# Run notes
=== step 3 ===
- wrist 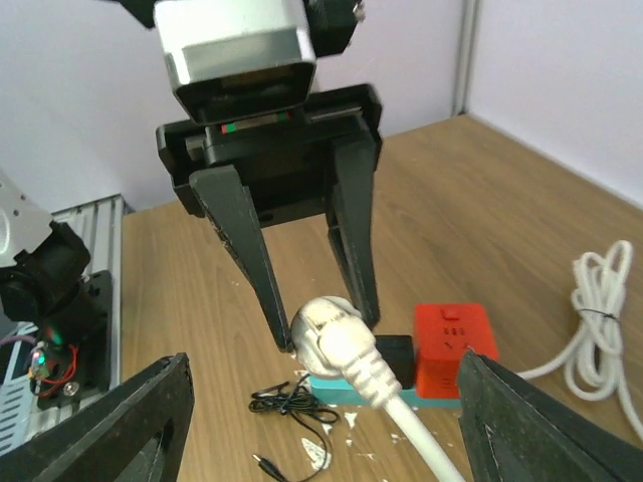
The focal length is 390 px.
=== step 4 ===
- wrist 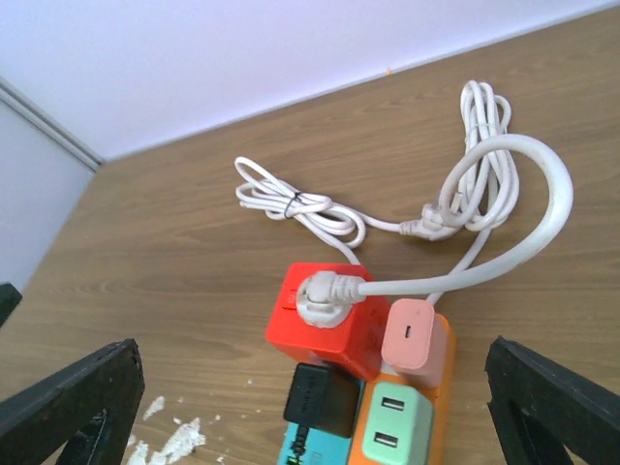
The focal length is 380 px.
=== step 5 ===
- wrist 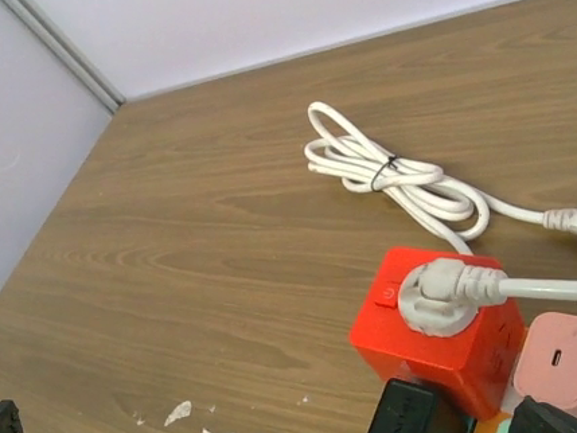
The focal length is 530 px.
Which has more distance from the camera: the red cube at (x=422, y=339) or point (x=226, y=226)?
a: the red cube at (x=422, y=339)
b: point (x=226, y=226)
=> b
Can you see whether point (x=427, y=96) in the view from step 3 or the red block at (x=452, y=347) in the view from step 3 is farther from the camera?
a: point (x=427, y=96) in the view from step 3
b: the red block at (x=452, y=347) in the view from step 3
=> a
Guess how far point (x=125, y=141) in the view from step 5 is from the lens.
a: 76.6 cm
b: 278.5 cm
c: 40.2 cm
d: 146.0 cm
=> a
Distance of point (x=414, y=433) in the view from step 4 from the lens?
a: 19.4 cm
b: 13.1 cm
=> a
